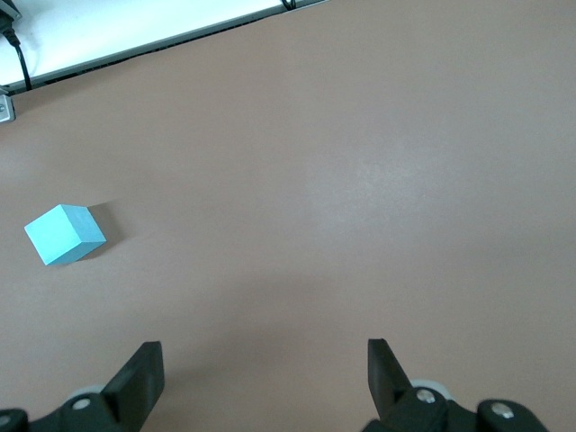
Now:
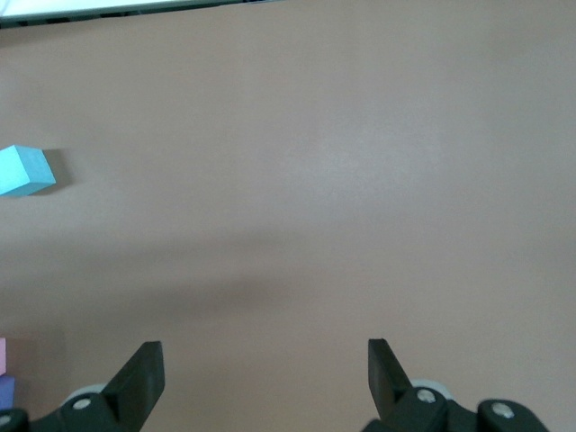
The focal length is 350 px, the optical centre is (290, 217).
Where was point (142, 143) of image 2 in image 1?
[196, 179]
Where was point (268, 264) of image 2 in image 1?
[363, 291]
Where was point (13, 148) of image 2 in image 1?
[59, 207]
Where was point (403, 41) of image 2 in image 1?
[464, 18]
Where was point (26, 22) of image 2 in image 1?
[55, 79]
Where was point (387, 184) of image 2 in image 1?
[482, 174]
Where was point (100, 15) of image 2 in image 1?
[135, 55]
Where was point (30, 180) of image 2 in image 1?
[81, 240]
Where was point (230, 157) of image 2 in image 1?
[298, 176]
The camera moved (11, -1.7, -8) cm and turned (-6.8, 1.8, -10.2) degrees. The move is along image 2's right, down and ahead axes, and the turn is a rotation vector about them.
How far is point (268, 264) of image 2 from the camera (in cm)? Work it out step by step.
In image 1: (363, 291)
Lens distortion: small
Without the rotation = (363, 291) rotated by (6.8, -1.8, 10.2) degrees = (340, 259)
Shift in x = 340 − 268 = 72 px
Pixels from centre = 340 − 290 = 50 px
Depth = (focal length × move right − pixels from centre × move ahead) / shift = (350 × 11 − 50 × (-8)) / 72 = (3850 − (-400)) / 72 = 4250 / 72 = 59.0 cm
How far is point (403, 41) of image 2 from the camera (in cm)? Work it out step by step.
In image 1: (464, 18)
Lens distortion: small
Without the rotation = (464, 18) rotated by (6.8, -1.8, 10.2) degrees = (500, -1)
Shift in x = 500 − 403 = 97 px
Pixels from centre = 500 − 290 = 210 px
Depth = (focal length × move right − pixels from centre × move ahead) / shift = (350 × 11 − 210 × (-8)) / 97 = (3850 − (-1680)) / 97 = 5530 / 97 = 57.0 cm
